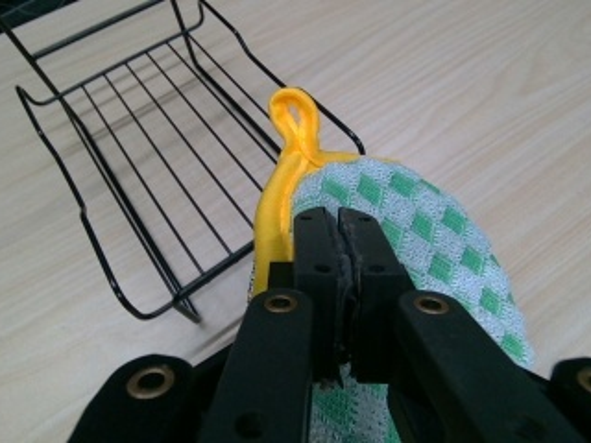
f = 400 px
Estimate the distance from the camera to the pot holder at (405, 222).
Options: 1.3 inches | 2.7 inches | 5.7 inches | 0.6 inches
5.7 inches

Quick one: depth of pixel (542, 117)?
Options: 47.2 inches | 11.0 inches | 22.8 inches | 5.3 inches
11.0 inches

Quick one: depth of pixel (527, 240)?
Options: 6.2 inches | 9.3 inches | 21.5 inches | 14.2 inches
9.3 inches

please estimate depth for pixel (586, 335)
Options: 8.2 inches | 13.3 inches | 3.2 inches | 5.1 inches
8.2 inches

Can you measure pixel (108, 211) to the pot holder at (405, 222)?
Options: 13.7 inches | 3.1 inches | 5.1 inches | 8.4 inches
8.4 inches

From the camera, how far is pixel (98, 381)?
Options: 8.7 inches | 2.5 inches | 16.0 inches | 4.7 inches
8.7 inches

